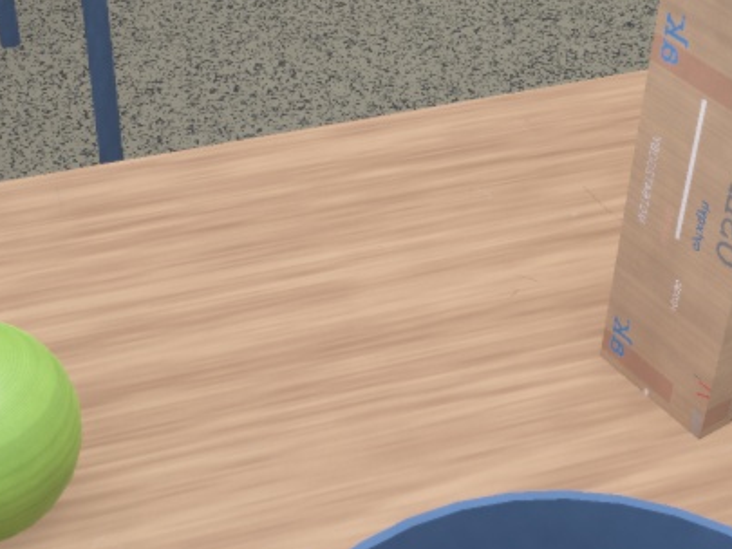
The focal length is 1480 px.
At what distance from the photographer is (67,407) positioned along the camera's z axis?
1.578 ft

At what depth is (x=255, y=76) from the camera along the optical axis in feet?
6.396

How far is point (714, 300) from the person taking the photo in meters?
0.508

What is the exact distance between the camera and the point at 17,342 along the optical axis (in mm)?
480

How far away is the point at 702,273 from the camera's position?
1.669ft

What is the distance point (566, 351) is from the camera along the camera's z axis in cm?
58.0

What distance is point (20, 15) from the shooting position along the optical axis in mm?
2061
